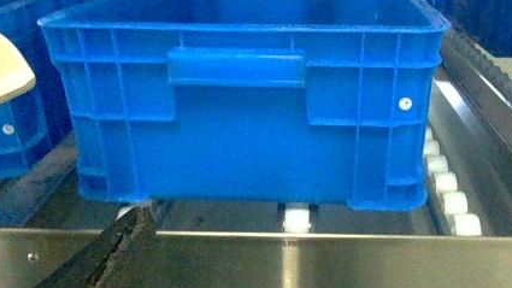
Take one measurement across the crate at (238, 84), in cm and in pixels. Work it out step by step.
Physical size ≈ 29.2 cm
Opposite edges: (63, 78), (429, 91)
Apparent size = √((429 - 63)² + (91 - 78)²) = 366 px
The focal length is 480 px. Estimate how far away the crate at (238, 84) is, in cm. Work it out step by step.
Depth = focal length × physical size / apparent size = 480 × 29.2 / 366 = 38.3 cm
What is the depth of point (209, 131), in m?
0.40
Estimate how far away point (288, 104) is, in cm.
38.7
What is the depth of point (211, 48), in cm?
36.2
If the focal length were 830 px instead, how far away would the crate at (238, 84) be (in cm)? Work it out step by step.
Depth = focal length × physical size / apparent size = 830 × 29.2 / 366 = 66.2 cm
